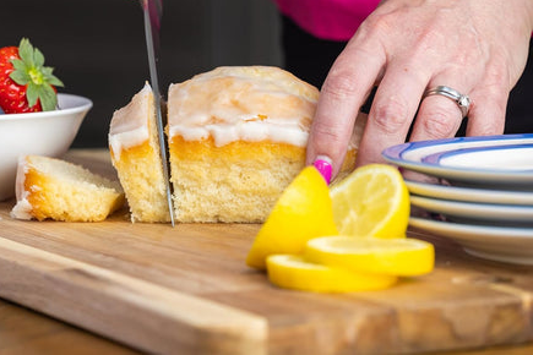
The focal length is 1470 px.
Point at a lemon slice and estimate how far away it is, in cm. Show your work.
Position in the image: (321, 276)
Edge pixels: (267, 269), (395, 283)
Apparent size = √((395 - 267)² + (283 - 269)²) = 129 px
Real size ≈ 4.8 cm
Distance from the camera = focal length × real size / apparent size = 1470 × 4.8 / 129 = 54.7 cm
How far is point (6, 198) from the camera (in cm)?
76.4
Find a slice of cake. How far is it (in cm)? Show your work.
Position in the image: (140, 158)
Edge pixels: (132, 97), (148, 220)
Apparent size = √((148 - 132)² + (220 - 97)²) = 124 px
Real size ≈ 5.9 cm
Distance from the camera = focal length × real size / apparent size = 1470 × 5.9 / 124 = 69.9 cm
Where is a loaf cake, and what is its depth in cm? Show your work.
Position in the image: (222, 145)
Edge pixels: (121, 179), (359, 123)
Apparent size = √((359 - 121)² + (179 - 123)²) = 244 px
Real size ≈ 11.6 cm
Distance from the camera = focal length × real size / apparent size = 1470 × 11.6 / 244 = 69.9 cm
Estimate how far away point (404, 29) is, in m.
0.689
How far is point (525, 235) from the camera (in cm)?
56.7
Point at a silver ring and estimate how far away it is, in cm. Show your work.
Position in the image: (452, 96)
Edge pixels: (428, 89), (469, 105)
Apparent size = √((469 - 428)² + (105 - 89)²) = 44 px
Real size ≈ 2.0 cm
Distance from the camera = focal length × real size / apparent size = 1470 × 2.0 / 44 = 66.8 cm
